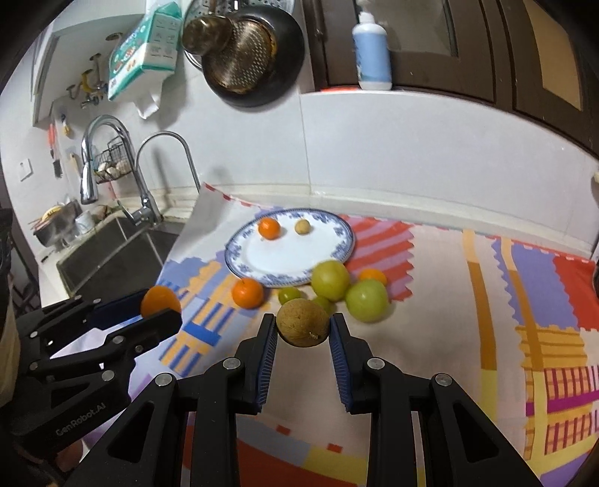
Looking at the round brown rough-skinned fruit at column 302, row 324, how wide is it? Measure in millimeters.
26 millimeters.
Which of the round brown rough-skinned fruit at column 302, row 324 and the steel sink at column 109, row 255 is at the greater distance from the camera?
The steel sink.
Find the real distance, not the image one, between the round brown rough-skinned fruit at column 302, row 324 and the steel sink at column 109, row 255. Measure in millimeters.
706 millimeters.
